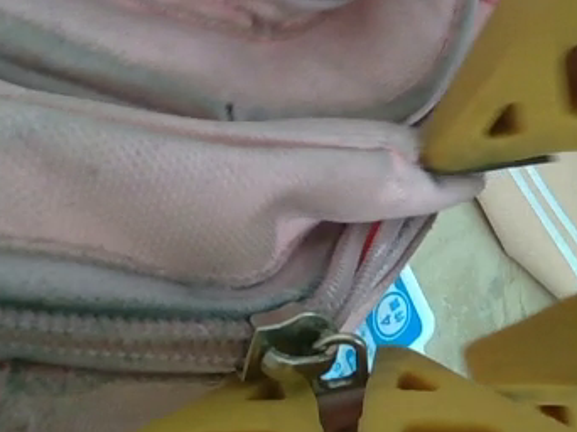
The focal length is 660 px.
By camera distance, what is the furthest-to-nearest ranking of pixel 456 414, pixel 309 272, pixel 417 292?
1. pixel 417 292
2. pixel 309 272
3. pixel 456 414

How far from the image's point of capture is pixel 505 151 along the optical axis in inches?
3.40

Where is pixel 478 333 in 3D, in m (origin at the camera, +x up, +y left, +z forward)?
(-0.056, -0.092, 0.322)

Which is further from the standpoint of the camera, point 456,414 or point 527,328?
point 527,328

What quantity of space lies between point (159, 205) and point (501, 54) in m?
0.05

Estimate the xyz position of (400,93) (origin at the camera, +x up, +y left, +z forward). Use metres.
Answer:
(0.019, -0.017, 0.100)

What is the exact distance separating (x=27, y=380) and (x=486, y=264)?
0.28 m

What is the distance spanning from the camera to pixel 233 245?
0.08 meters

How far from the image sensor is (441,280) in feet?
1.01

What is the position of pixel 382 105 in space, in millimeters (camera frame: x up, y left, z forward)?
(17, -14, 99)

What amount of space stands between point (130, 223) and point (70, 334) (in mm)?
15

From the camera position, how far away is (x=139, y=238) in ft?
0.27

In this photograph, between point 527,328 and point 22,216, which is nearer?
point 22,216

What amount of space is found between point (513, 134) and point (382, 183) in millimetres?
19

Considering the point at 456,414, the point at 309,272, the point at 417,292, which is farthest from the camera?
the point at 417,292

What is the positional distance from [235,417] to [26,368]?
26 millimetres

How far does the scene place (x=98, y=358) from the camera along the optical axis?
84mm

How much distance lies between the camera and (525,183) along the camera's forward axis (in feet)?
1.07

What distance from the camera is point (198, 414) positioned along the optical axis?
78 millimetres

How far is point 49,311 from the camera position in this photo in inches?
3.17

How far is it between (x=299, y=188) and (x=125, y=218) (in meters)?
0.02

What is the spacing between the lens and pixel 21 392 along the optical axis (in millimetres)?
83

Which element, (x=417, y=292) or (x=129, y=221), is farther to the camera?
(x=417, y=292)
